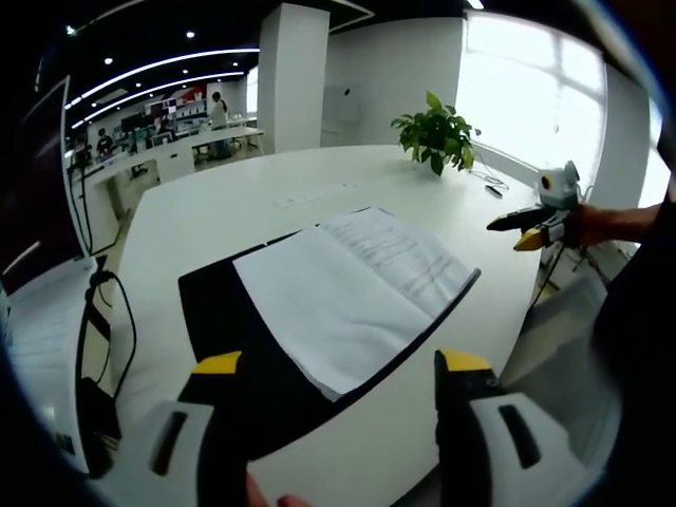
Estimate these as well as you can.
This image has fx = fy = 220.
Find the distance between the surface at (274, 151) and the camera.
The depth is 8.6 ft.
What's the z-distance of the surface at (433, 135) from the camera?
2.6 ft or so.
How far are the surface at (183, 157) and the surface at (168, 139) from each other?
roughly 4.2 ft
Tell me the distance from the viewpoint to the surface at (457, 101).
Around 6.0 ft.
